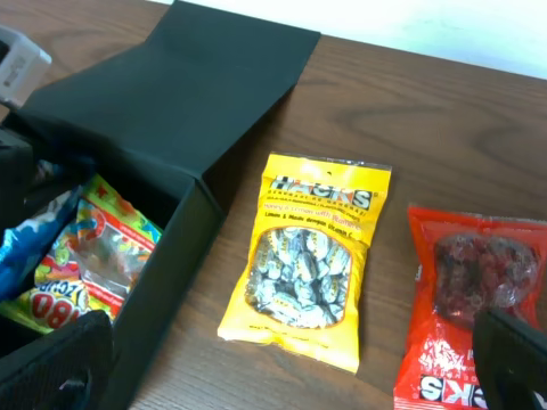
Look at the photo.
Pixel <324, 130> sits 14.7 inches from the camera.
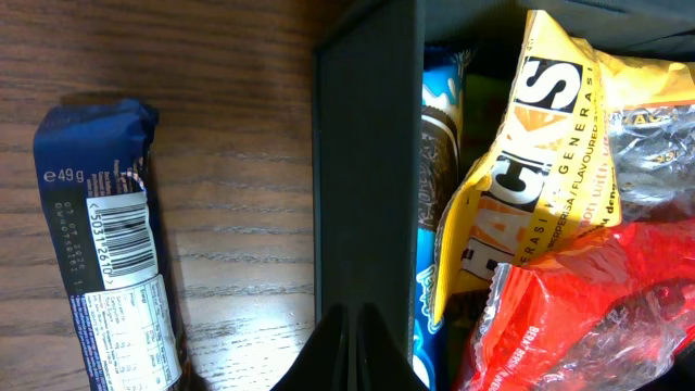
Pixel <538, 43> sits 4.2 inches from the camera.
